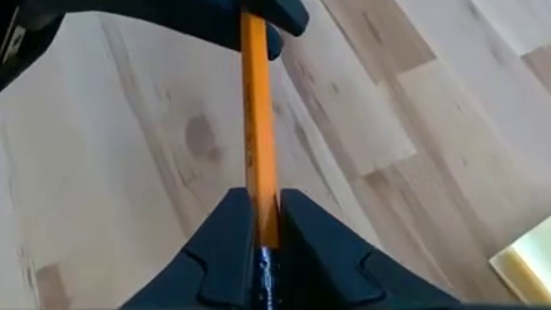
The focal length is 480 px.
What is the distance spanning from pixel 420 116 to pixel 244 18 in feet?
0.575

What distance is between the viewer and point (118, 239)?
0.256 m

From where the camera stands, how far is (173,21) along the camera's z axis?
15.3 cm

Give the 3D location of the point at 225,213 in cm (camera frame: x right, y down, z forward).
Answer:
(-0.9, 1.1, 9.0)

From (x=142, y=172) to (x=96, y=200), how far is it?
0.030m

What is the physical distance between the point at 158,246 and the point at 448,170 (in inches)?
6.35

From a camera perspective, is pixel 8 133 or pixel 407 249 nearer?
pixel 407 249

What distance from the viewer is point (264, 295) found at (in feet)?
0.298

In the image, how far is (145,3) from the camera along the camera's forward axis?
14.9 centimetres

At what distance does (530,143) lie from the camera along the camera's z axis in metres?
0.280

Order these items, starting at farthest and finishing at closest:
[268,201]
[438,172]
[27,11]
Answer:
[438,172] > [27,11] > [268,201]

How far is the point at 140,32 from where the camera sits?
1.017 feet

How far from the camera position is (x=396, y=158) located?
276 millimetres

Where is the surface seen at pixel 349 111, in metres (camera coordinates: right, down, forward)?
(0.042, -0.026, 0.288)

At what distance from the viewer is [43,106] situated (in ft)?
0.943

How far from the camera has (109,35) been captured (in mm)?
309

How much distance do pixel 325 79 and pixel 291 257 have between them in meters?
0.222

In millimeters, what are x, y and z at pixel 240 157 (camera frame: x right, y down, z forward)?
(-21, 1, 275)

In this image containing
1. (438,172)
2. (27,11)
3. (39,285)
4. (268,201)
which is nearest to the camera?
(268,201)

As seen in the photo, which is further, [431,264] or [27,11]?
[431,264]

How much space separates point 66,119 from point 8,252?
84 mm
